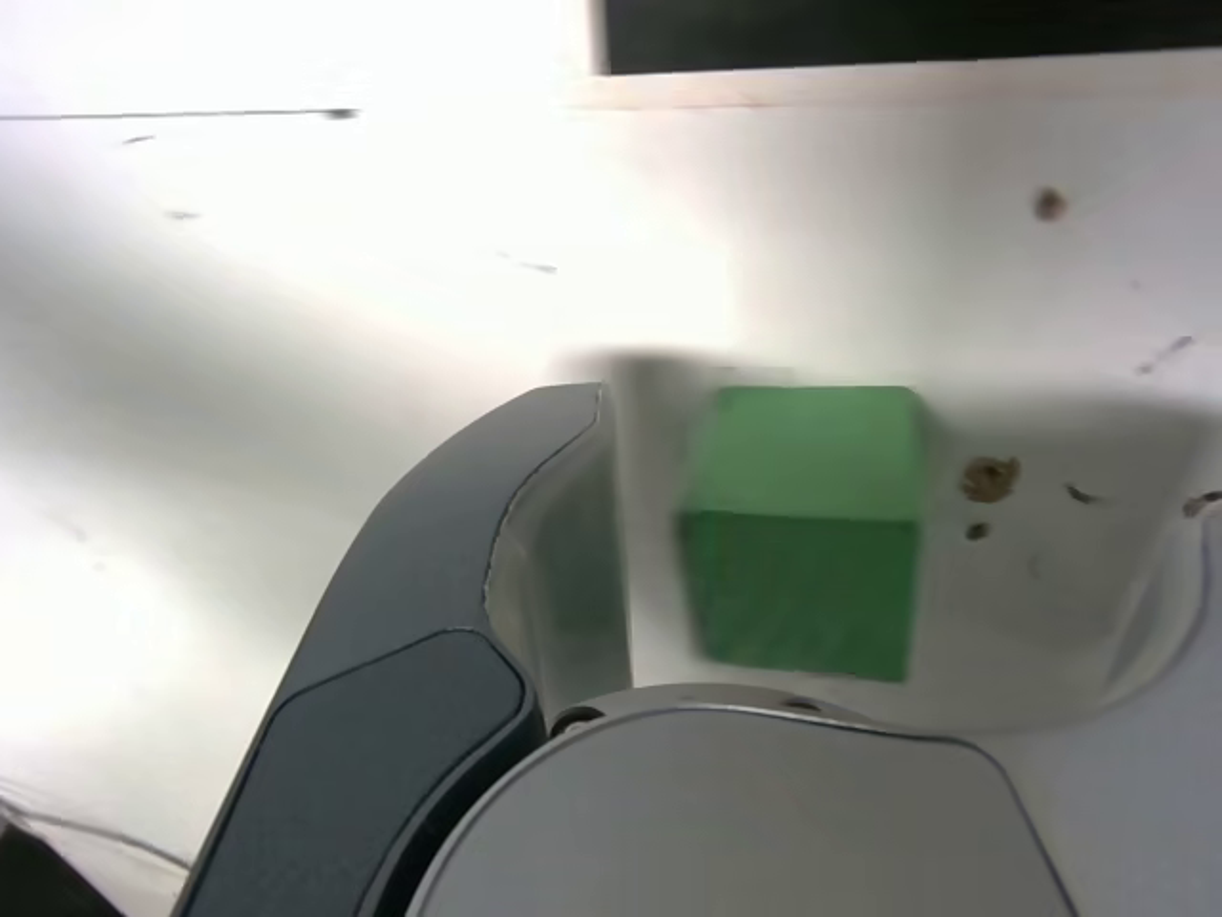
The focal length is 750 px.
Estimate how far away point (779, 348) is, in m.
0.146
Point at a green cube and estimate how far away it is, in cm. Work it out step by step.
Position in the image: (799, 514)
Edge pixels: (680, 518), (918, 536)
Apparent span = √((918 - 680)² + (536 - 518)²) = 239 px
Actual span ≈ 3.7 cm
Depth = focal length × actual span / apparent span = 750 × 3.7 / 239 = 11.6 cm
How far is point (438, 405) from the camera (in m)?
0.180
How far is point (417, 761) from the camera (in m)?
0.064
